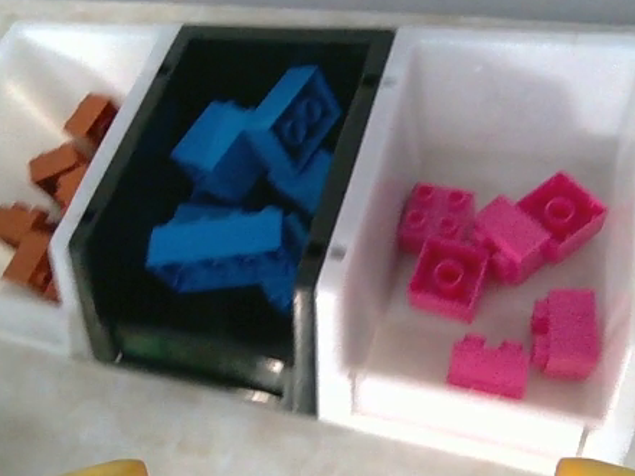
Prompt: Given the spot at (354, 416) and the spot at (254, 468), return the one closer to the camera.
A) the spot at (354, 416)
B) the spot at (254, 468)
Response: A

Prompt: Given the spot at (395, 121) and the spot at (566, 13), return the one closer to the camera.
A) the spot at (566, 13)
B) the spot at (395, 121)
Response: B

Prompt: Depth to the spot at (609, 177), please.
A) 41.0 centimetres
B) 27.9 centimetres
C) 60.3 centimetres
Response: B

Prompt: How much is the distance from the spot at (354, 416) to the spot at (566, 13)?
A) 47.7 centimetres
B) 29.2 centimetres
C) 17.9 centimetres
Response: B

Prompt: What is the depth value of the spot at (233, 223)?
A) 49.0 centimetres
B) 25.8 centimetres
C) 92.9 centimetres
D) 13.6 centimetres
Response: B

